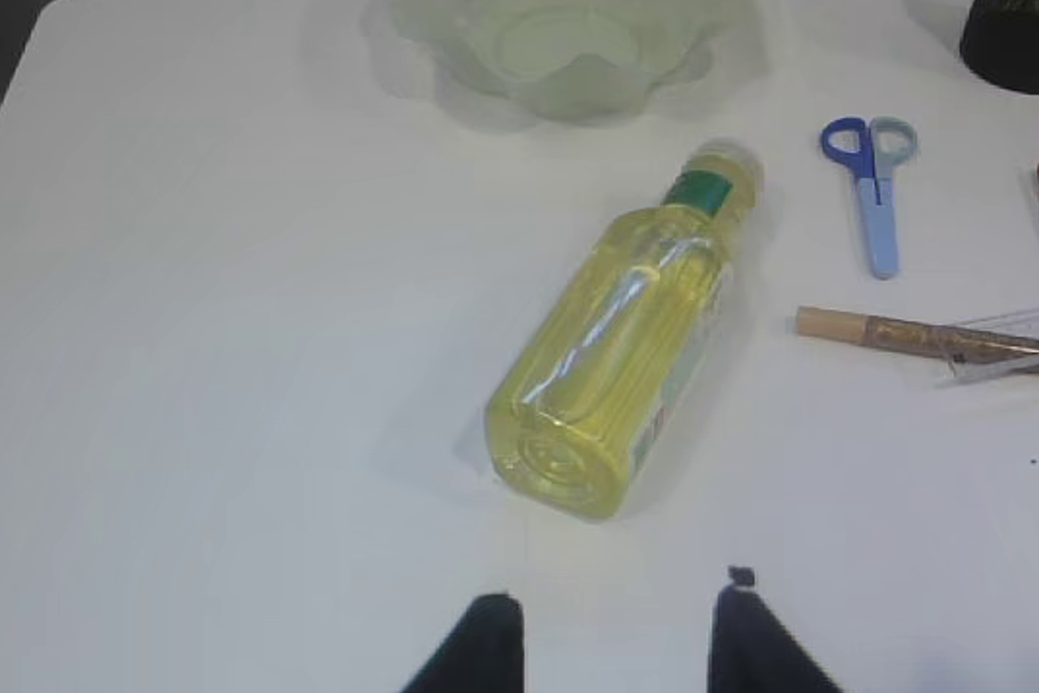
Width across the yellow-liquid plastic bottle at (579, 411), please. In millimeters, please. Maybe 64mm.
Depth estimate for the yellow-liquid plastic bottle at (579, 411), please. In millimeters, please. Depth: 360mm.
